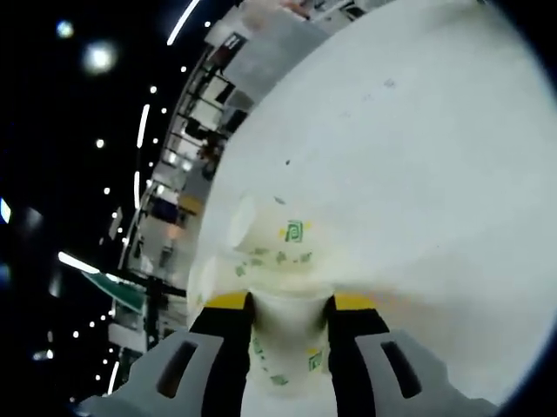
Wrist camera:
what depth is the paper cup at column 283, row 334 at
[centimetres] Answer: 9.2
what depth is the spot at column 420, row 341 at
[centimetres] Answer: 7.5
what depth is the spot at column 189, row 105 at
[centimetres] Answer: 400.6
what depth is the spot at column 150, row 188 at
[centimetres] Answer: 427.1
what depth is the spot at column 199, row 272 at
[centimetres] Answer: 19.6
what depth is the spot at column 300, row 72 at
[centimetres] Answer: 51.2
